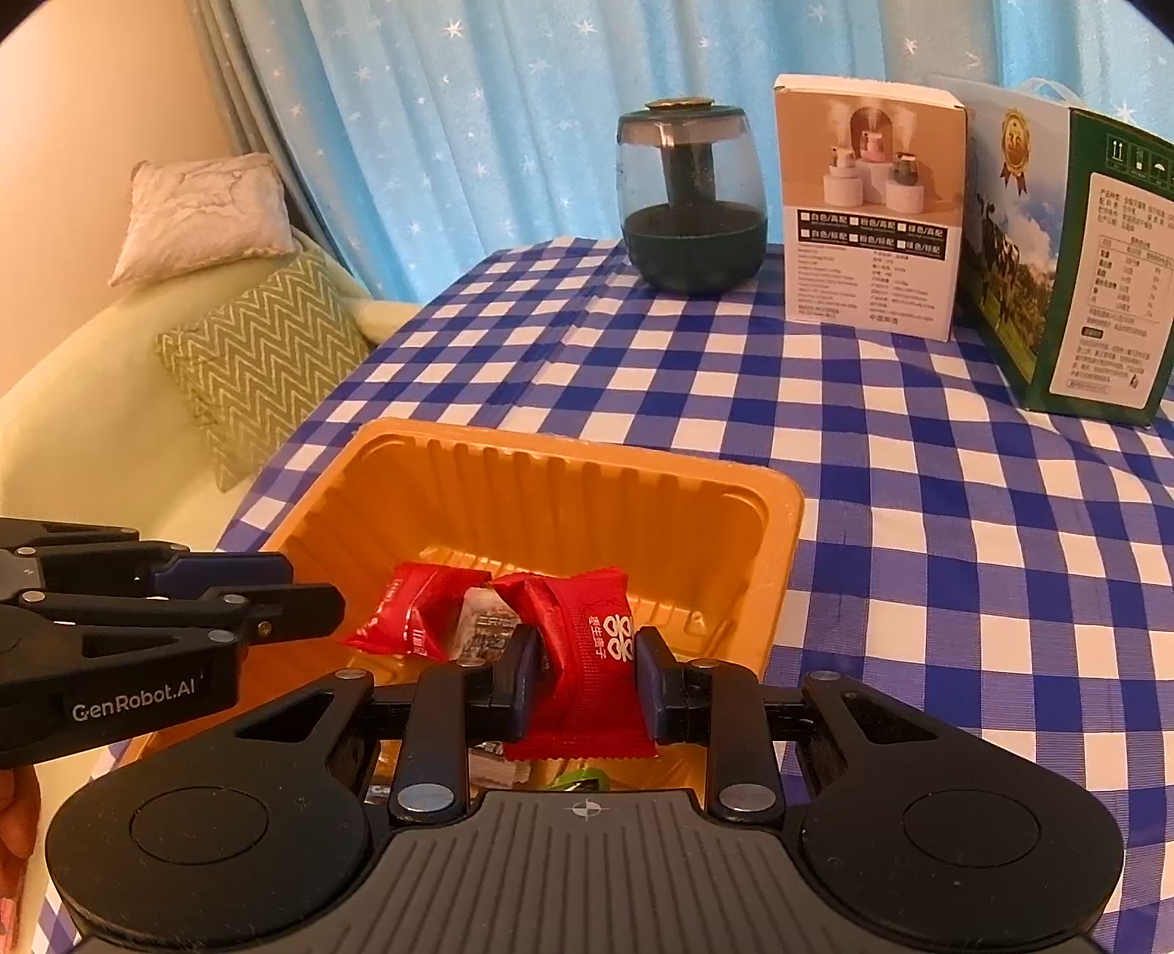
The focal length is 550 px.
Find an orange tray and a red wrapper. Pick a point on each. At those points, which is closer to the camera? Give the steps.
Orange tray: at (703, 534), depth ≈ 21.1 cm
Red wrapper: at (585, 713), depth ≈ 12.7 cm
Compare the depths: 12.7 < 21.1
Closer to the camera: red wrapper
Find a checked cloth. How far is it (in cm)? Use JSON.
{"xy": [984, 558], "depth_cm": 21.2}
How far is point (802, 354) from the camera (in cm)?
34.9
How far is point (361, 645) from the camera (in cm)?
22.2
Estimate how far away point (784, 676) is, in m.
0.204
